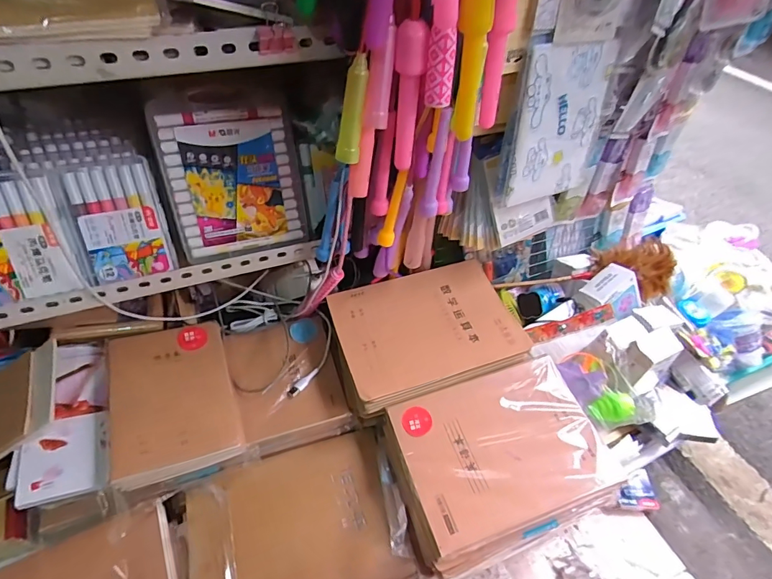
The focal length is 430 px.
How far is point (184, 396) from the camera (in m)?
0.566
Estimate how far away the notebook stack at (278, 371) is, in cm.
65.5
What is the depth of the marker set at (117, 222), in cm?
53.4
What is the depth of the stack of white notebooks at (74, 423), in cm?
55.9
